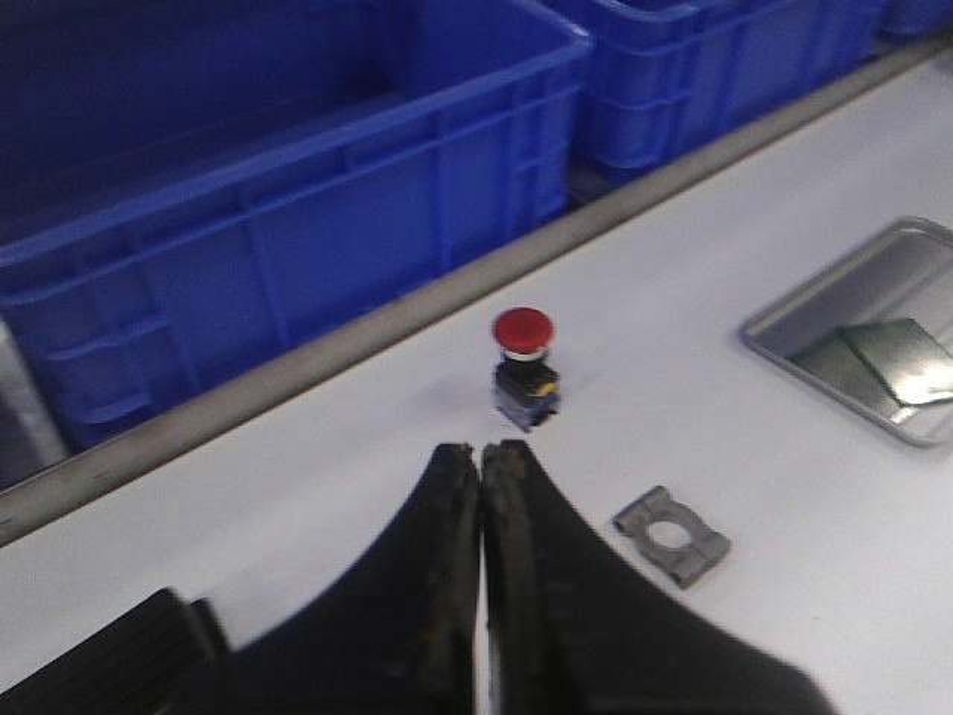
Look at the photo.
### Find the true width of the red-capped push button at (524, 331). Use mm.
35 mm

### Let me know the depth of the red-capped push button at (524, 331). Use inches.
17.5 in

